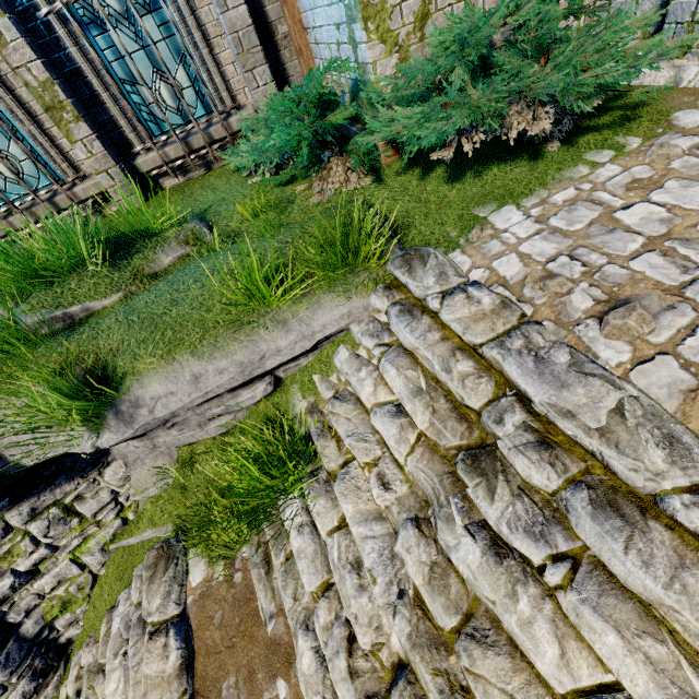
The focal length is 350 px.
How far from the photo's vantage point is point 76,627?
5238 millimetres

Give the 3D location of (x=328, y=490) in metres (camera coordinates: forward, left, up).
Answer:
(3.46, 0.21, -1.40)

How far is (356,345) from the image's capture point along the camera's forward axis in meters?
3.81

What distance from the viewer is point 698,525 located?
162 cm

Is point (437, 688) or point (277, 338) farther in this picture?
point (277, 338)

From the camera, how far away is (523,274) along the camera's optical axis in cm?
291

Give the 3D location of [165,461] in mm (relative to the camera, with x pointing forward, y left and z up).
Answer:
(4918, 2590, -1575)

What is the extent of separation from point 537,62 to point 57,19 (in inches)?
253

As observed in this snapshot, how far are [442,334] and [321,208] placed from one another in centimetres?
272

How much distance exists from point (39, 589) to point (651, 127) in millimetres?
9050

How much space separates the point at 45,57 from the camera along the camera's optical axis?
509 centimetres

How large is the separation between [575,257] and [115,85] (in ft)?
22.8

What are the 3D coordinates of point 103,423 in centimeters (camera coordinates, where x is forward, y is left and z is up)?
(361, 254, -76)

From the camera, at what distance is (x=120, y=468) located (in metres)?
4.80

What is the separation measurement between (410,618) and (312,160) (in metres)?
5.18

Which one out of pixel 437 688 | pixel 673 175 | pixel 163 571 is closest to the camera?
pixel 437 688

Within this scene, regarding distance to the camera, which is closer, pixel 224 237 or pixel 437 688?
pixel 437 688

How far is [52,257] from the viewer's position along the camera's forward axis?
14.0 feet

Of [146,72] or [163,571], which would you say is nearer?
[163,571]

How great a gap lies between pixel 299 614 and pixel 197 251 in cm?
445

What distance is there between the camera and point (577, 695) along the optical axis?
5.91 ft

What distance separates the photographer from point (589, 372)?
223 cm

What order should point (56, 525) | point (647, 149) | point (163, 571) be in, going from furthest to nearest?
point (56, 525), point (163, 571), point (647, 149)
